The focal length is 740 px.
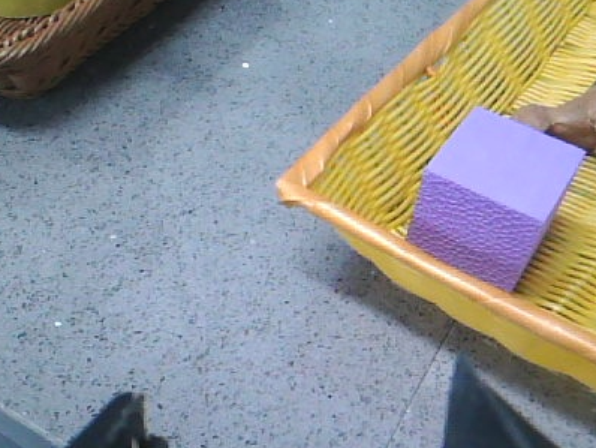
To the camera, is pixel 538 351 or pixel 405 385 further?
pixel 405 385

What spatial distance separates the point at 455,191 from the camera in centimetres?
34.6

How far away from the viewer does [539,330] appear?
0.293m

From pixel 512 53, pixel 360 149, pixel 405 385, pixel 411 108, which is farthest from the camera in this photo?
pixel 512 53

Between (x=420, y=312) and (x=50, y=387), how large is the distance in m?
0.189

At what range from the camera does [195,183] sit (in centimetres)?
45.1

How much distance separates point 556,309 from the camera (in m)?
0.373

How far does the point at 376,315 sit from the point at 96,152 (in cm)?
21.1

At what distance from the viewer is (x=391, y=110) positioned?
0.406 m

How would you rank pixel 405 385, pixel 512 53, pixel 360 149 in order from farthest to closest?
pixel 512 53 → pixel 360 149 → pixel 405 385

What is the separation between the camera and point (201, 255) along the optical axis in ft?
1.352

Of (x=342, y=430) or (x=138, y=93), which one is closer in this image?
(x=342, y=430)

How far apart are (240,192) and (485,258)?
15.7 centimetres

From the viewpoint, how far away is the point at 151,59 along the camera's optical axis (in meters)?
0.535

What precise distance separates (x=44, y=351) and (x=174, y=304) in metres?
0.069

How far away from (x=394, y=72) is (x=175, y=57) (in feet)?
0.626

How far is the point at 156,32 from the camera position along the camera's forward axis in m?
0.559

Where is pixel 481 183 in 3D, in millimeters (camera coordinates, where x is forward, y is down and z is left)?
(344, -19, -85)

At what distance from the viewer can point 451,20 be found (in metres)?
0.459

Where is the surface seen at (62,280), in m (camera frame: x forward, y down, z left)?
(0.400, 0.031, 0.128)

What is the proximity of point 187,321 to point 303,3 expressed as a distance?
0.310 metres

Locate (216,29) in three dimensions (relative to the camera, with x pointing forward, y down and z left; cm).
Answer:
(56.2, -14.7, 6.2)

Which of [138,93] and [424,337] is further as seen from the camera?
[138,93]
